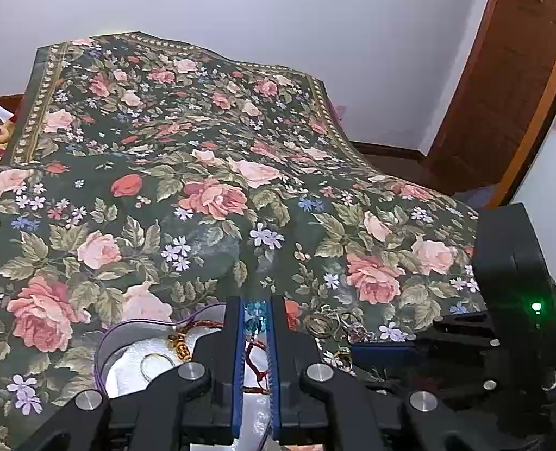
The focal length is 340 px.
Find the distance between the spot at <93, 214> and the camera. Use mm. 243 mm.
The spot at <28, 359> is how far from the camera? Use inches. 5.8 in.
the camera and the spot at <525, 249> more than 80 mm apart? Yep.
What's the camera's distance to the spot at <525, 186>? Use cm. 107.3 cm.
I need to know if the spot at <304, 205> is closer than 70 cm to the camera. Yep.
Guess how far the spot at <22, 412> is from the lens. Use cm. 11.8 cm.
